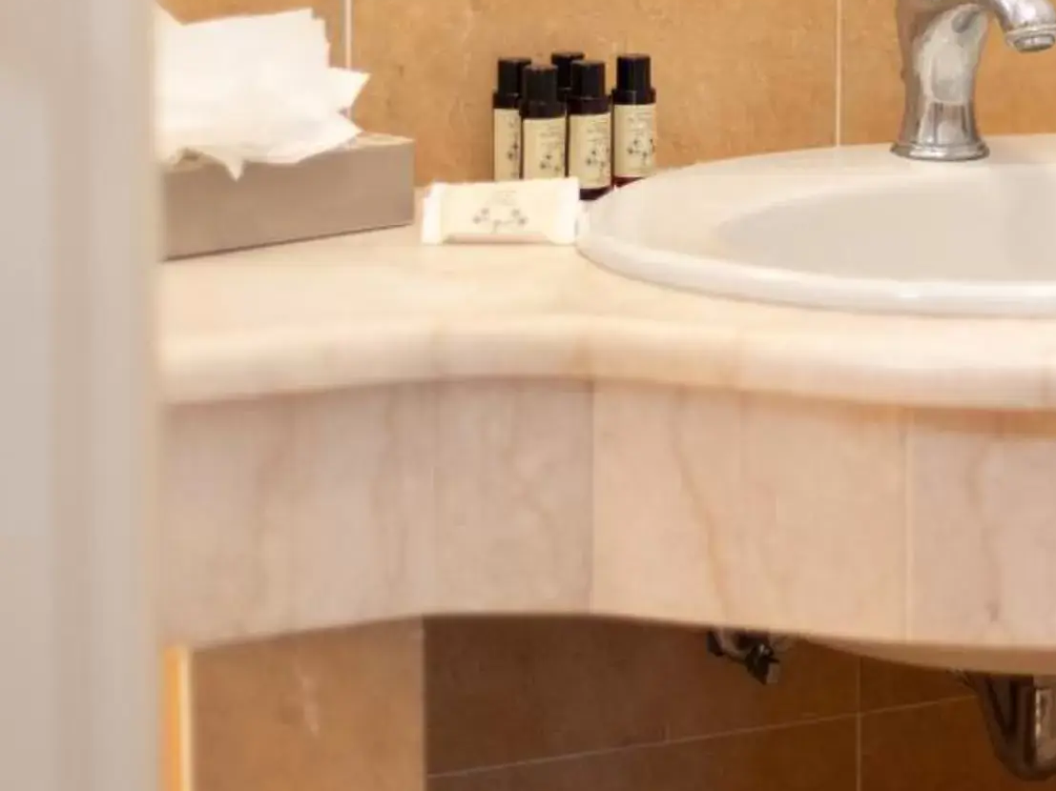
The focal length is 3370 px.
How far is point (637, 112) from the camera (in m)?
1.708
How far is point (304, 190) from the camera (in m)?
1.533
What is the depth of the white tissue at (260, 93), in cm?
152.0
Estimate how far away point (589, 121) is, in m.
1.690
